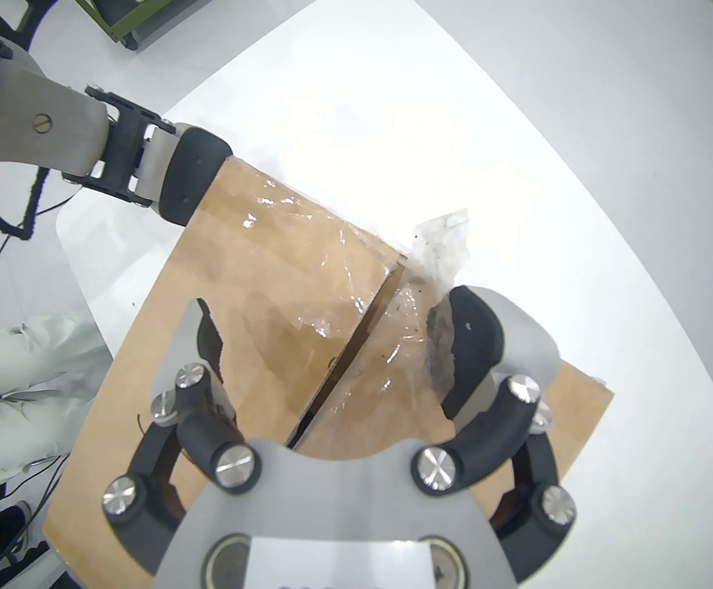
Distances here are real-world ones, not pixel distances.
Going straight from pixel (260, 356) to pixel (102, 522) covers 15.7 centimeters.
Pixel (260, 356) is at a depth of 14.5 centimeters.
The straight-line distance between pixel (558, 459) and pixel (211, 197) is 23.4 centimeters.
The z-distance from the camera to pixel (240, 210) is 15.2 centimeters.
